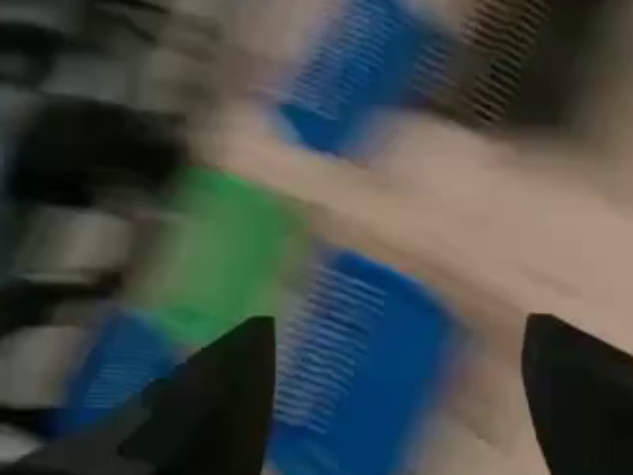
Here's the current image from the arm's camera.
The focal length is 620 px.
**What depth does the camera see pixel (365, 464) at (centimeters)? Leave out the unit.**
36.6

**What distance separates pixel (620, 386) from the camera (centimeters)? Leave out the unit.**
7.4

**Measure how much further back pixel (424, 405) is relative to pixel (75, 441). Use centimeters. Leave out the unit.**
30.2

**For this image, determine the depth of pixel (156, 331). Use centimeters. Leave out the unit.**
65.2

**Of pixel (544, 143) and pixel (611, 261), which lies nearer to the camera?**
pixel (611, 261)

